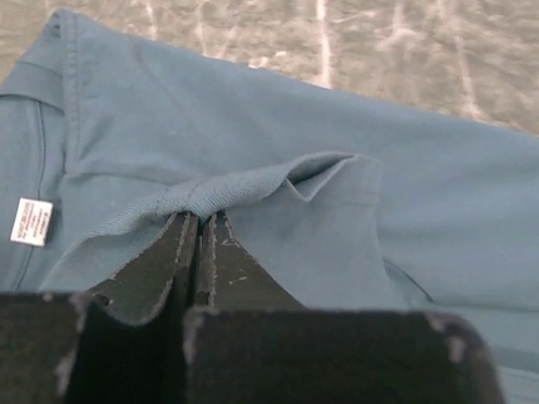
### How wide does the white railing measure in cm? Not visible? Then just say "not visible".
not visible

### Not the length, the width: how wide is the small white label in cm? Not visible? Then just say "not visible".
2.0 centimeters

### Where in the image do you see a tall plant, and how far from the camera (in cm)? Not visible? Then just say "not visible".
not visible

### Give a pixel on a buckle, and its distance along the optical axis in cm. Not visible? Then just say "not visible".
not visible

